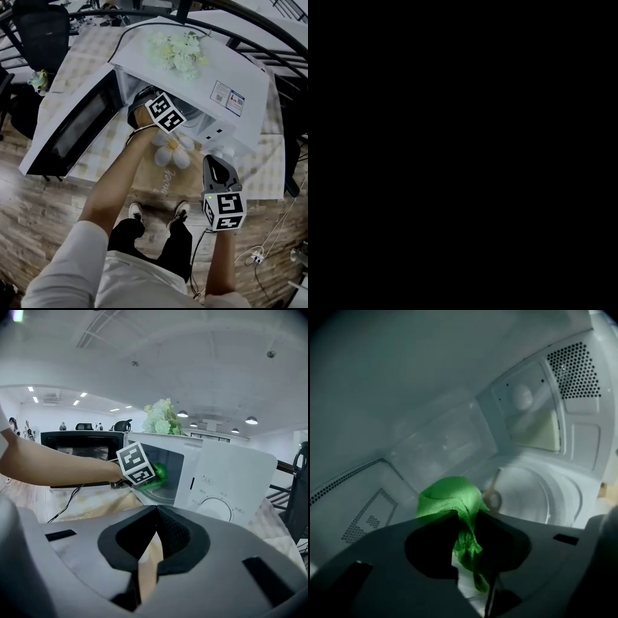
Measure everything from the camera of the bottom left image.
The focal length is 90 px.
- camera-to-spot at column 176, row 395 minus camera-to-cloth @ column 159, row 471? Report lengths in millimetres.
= 3214
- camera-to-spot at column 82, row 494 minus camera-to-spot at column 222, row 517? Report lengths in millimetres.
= 226
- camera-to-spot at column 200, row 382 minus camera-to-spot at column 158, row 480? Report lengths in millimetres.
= 2036
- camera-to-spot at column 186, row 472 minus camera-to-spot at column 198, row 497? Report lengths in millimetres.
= 49
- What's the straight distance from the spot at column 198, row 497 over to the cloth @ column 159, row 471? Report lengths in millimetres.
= 254
